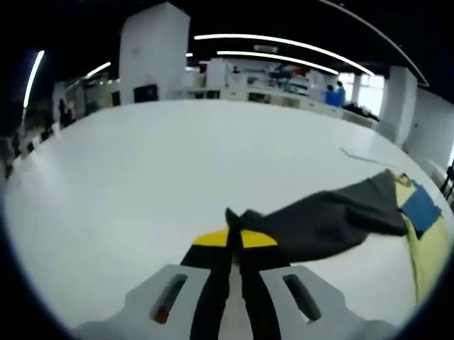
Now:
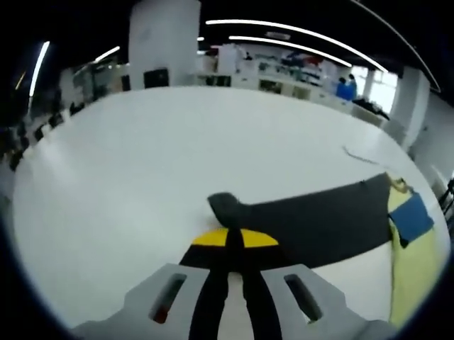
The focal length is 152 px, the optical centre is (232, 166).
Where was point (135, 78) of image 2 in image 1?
[125, 94]
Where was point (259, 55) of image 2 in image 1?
[247, 69]
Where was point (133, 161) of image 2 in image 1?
[119, 172]
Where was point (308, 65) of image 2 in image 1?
[296, 76]
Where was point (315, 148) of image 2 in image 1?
[313, 152]
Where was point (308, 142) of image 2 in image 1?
[305, 146]
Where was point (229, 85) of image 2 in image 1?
[219, 98]
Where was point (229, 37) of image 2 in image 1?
[217, 53]
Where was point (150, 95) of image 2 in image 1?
[141, 109]
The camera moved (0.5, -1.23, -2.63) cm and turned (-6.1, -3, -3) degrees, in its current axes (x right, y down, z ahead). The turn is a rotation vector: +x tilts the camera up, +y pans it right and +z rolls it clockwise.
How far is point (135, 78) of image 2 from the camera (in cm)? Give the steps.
Same point in image 1: (125, 94)
Lens distortion: too large to triangulate
Depth ≈ 190.3 cm
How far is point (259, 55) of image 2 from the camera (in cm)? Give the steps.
Same point in image 1: (247, 69)
Lens distortion: too large to triangulate
Depth ≈ 468.1 cm
